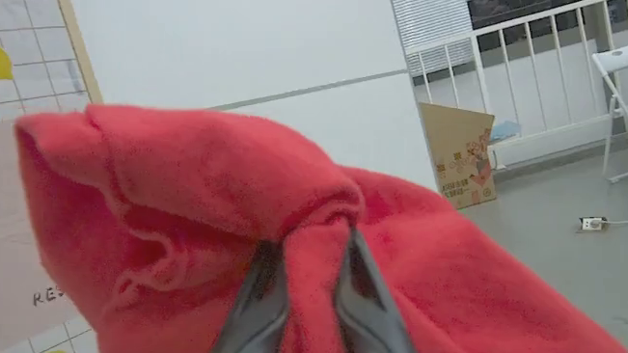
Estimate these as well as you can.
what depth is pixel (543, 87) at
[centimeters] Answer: Around 343.2 centimeters.
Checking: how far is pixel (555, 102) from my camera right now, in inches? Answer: Around 136.1 inches.
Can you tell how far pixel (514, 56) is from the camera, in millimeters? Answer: Around 3431 millimeters.
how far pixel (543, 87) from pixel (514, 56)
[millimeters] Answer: Around 303 millimeters.
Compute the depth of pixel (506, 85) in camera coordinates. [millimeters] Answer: Around 3449 millimeters.
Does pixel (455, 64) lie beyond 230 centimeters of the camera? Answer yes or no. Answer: Yes.
